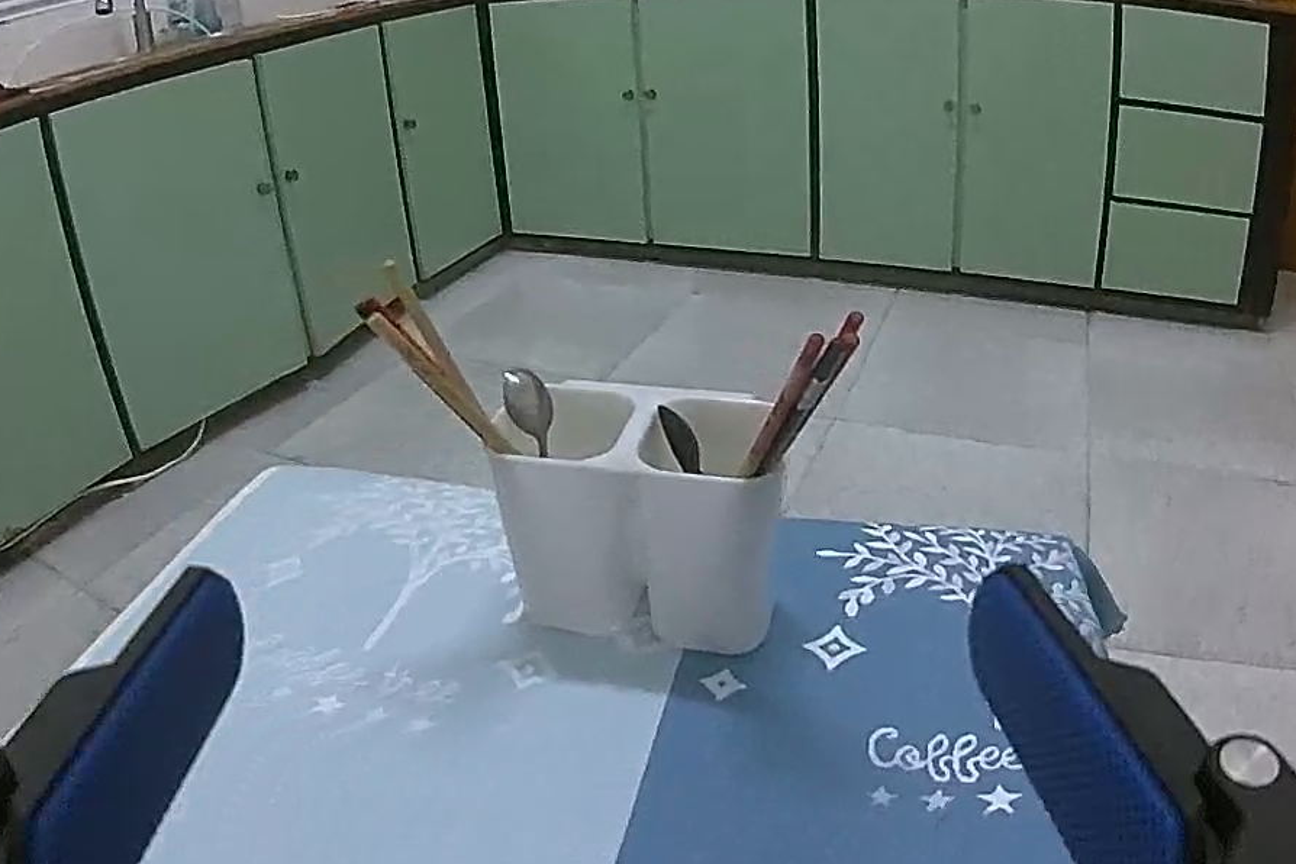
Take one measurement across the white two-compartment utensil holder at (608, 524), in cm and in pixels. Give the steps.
True size ~ 14.0 cm
Edge pixels: (499, 500), (773, 528)
Size in the image = sqrt((773 - 499)**2 + (528 - 500)**2) = 275 px
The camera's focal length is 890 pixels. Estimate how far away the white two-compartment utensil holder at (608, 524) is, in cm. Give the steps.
Distance = focal length * true size / size in the image = 890 * 14.0 / 275 = 45.3 cm
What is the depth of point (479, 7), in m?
2.401
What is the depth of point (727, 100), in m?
2.199
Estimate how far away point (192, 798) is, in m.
0.372
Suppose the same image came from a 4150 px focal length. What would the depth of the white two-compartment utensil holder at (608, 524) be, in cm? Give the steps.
Distance = focal length * true size / size in the image = 4150 * 14.0 / 275 = 211.3 cm
